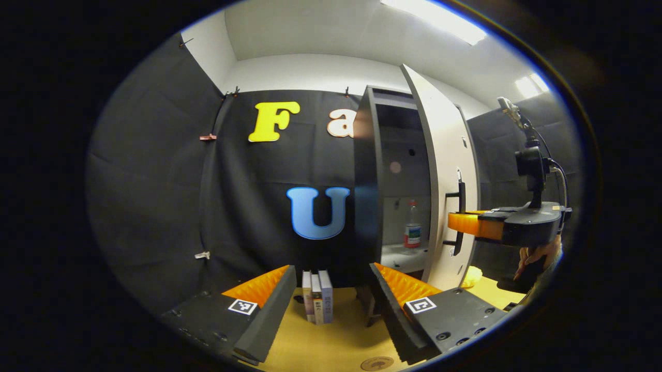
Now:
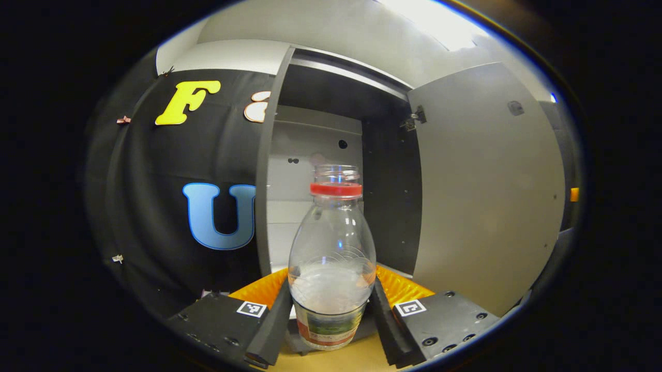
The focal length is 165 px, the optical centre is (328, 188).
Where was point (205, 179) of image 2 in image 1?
[305, 184]
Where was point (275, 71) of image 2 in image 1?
[343, 90]
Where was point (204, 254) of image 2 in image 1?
[301, 243]
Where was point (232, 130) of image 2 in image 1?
[321, 144]
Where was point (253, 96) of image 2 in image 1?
[330, 114]
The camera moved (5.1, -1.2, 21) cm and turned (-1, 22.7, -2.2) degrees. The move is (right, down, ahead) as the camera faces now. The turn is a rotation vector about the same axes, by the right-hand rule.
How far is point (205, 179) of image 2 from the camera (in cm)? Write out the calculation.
In image 1: (305, 184)
Lens distortion: too large to triangulate
Depth: about 52.0 cm
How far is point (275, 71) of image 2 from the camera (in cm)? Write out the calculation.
In image 1: (343, 90)
Lens distortion: too large to triangulate
Depth: about 70.7 cm
